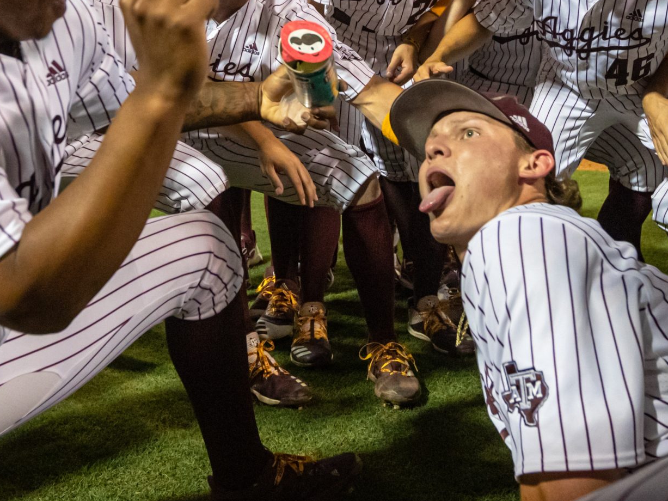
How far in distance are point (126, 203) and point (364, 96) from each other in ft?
6.91

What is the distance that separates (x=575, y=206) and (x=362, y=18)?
6.60 ft

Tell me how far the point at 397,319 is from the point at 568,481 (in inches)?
112

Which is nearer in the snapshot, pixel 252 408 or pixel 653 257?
pixel 252 408

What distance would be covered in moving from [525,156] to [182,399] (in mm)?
1955

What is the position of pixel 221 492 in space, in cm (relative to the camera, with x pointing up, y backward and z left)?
(-62, -253, 28)

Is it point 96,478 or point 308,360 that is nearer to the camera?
point 96,478

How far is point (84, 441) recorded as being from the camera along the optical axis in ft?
10.7

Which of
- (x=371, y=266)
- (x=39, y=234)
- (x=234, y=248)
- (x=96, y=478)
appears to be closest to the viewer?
(x=39, y=234)

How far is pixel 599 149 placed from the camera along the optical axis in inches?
164

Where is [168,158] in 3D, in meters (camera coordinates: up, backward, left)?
(0.15, -1.51, 0.26)

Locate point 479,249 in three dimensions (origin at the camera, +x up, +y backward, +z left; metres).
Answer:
(0.00, -1.62, -0.25)

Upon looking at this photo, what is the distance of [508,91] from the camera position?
183 inches

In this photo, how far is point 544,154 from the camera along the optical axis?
201cm

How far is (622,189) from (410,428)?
1618mm

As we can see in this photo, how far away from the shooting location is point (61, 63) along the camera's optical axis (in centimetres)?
208

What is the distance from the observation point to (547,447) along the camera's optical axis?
1.51m

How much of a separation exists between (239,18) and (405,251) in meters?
1.36

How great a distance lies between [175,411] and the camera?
3.44 meters

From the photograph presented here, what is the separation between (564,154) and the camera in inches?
157

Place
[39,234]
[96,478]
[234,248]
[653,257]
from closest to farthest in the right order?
1. [39,234]
2. [234,248]
3. [96,478]
4. [653,257]

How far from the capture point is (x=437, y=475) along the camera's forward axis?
9.30ft

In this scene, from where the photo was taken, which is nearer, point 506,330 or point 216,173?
point 506,330
